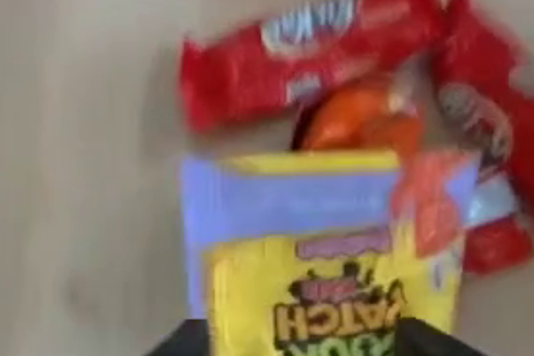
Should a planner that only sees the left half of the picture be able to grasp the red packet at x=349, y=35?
no
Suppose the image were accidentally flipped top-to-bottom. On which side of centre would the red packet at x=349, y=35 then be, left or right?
right
